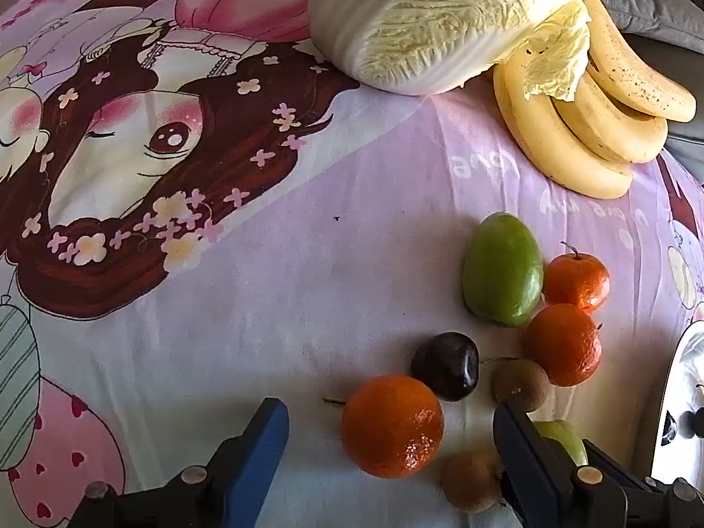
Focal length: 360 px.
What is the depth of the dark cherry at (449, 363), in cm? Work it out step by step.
True size ≈ 2.7 cm
Endpoints: (423, 343), (476, 385)
Apparent size = √((476 − 423)² + (385 − 343)²) = 68 px
Distance from the camera = focal length × true size ÷ apparent size = 360 × 2.7 ÷ 68 = 14.3 cm
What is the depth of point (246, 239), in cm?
13.2
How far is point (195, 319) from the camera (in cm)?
11.9
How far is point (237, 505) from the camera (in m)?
0.069
